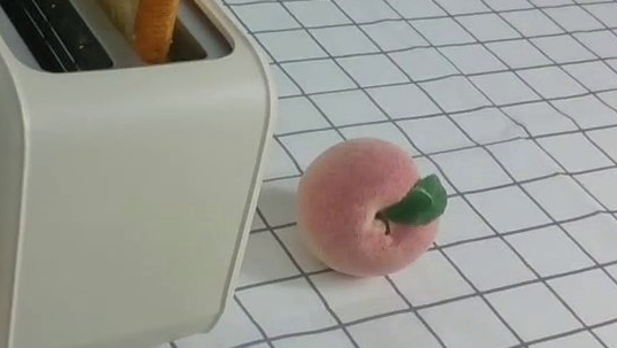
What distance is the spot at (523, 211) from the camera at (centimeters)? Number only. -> 69.4
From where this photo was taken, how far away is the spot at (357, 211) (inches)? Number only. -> 21.3
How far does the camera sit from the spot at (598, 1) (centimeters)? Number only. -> 102.7
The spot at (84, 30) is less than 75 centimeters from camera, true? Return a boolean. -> True
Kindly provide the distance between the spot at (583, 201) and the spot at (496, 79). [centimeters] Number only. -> 14.9
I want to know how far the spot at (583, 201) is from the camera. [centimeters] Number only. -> 72.5
